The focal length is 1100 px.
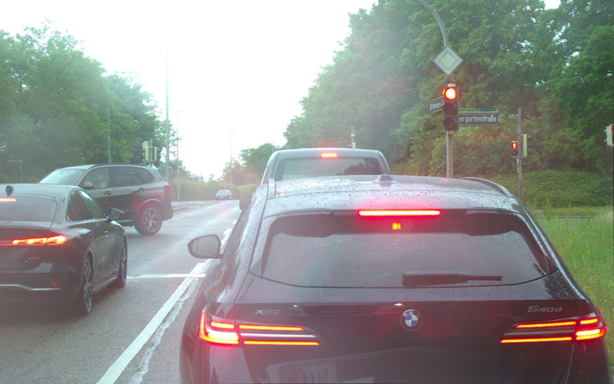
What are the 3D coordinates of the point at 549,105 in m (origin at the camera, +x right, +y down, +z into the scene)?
(12.66, -4.23, 56.67)

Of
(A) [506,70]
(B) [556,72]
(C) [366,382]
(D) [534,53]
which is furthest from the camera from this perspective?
(D) [534,53]

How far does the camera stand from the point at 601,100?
47.8 metres

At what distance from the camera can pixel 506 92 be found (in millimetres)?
58505

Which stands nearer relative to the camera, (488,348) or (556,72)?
(488,348)

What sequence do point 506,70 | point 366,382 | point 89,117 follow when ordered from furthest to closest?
point 89,117 > point 506,70 > point 366,382

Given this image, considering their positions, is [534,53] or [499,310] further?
[534,53]

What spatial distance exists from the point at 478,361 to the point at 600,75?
45.6 m

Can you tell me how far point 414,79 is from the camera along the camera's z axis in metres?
66.7

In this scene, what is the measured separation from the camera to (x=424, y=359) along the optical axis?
4.13 meters

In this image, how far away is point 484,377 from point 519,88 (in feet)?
193

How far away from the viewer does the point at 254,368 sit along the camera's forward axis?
4.21 metres

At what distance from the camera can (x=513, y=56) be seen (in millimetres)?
58331

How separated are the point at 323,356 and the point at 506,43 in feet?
192

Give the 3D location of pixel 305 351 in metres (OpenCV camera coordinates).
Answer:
(0.00, 0.61, 4.10)

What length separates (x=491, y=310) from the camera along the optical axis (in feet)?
13.7

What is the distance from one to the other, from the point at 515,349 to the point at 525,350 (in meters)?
0.06

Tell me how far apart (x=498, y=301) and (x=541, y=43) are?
5913cm

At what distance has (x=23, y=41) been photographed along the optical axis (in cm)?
7267

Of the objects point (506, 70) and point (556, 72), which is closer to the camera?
point (556, 72)

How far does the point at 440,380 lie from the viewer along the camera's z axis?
13.4ft

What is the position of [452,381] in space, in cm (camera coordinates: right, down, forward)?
(56, 73, 414)

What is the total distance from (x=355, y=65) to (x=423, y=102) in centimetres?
802
